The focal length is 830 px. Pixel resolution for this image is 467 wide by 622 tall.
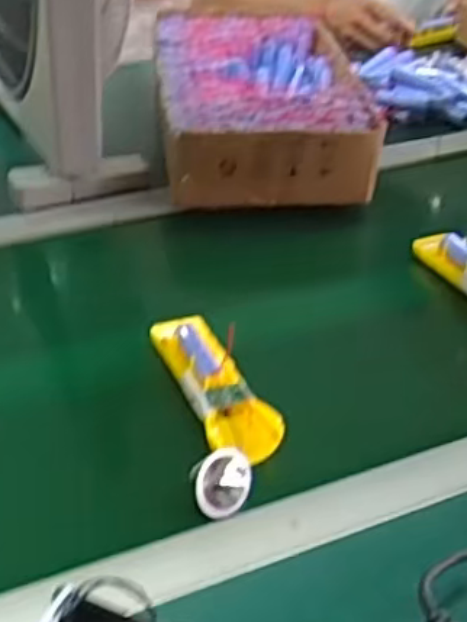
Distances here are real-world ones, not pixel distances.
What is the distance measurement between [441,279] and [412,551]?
332 millimetres

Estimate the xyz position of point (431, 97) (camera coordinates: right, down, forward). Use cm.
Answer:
(23.8, -25.3, 104.5)

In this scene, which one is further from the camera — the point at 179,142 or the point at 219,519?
the point at 179,142

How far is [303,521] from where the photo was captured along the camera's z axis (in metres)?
0.542

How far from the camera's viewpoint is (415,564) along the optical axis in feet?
1.695

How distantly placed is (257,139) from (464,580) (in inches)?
18.94

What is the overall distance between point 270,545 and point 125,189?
486 millimetres

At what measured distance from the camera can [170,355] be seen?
669mm

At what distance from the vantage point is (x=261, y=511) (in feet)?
1.791

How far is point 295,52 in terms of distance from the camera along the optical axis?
3.561ft

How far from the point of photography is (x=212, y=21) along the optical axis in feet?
3.623

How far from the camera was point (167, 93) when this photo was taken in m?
0.914

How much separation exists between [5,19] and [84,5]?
121 millimetres

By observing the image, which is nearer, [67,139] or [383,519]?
[383,519]

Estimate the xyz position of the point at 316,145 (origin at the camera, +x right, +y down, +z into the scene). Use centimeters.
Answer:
(8.1, -15.9, 84.3)

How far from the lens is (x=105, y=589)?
14.10 inches

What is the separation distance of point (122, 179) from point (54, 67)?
0.144 metres

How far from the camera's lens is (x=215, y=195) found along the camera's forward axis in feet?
2.817

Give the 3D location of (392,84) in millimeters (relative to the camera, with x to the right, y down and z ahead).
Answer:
(193, -271, 1058)

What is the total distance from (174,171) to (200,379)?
0.293 m
